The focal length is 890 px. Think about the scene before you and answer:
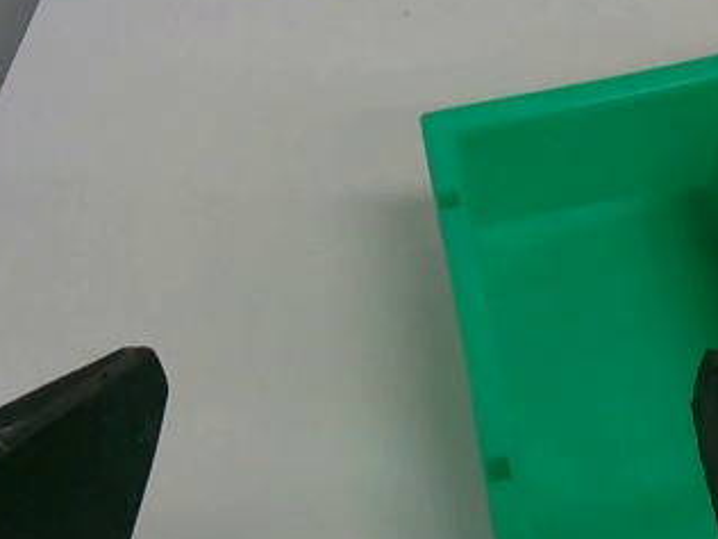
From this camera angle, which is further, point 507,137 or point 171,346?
point 171,346

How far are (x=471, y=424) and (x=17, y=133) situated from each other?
10.41 inches

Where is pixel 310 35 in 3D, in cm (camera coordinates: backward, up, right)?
(-43.2, 11.2, -2.3)

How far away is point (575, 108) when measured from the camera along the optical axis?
293 mm

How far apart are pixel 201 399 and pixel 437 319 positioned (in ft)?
0.327

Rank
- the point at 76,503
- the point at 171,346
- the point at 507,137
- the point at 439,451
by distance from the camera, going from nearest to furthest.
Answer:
the point at 76,503, the point at 507,137, the point at 439,451, the point at 171,346

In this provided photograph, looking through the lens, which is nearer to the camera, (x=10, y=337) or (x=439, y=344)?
(x=439, y=344)

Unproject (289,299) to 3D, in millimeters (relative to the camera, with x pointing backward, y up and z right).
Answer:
(-374, -12, -28)

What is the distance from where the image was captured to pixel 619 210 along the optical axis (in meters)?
0.355

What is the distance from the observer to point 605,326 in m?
0.338

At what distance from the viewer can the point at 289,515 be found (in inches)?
13.25

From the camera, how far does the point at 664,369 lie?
0.326 metres

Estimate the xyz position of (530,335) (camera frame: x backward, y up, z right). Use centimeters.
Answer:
(-34.3, -2.6, 6.7)

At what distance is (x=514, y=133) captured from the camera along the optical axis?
302mm

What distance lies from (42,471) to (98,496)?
18 millimetres

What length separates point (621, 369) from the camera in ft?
1.081

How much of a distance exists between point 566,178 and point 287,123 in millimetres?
140

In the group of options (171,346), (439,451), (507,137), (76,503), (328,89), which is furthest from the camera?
(328,89)

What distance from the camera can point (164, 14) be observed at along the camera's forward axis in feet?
1.499

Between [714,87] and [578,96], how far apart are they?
0.154 ft

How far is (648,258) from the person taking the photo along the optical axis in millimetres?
345

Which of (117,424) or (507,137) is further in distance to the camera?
(507,137)

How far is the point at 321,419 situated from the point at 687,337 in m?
0.145
